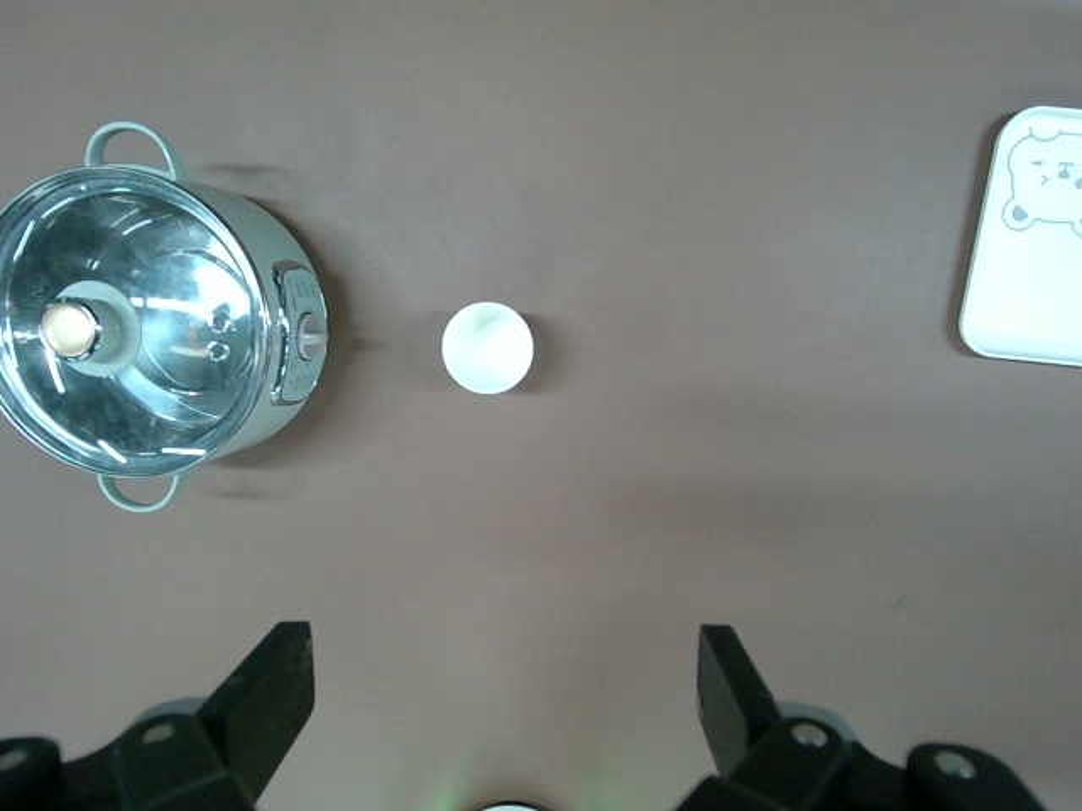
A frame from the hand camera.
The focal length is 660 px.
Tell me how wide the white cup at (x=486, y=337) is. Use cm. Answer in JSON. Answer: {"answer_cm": 7.7}
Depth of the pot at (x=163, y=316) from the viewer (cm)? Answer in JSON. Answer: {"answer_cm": 58.0}
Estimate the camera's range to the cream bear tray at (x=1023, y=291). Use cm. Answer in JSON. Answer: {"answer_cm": 60.0}
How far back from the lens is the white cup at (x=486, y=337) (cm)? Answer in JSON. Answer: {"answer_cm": 55.5}
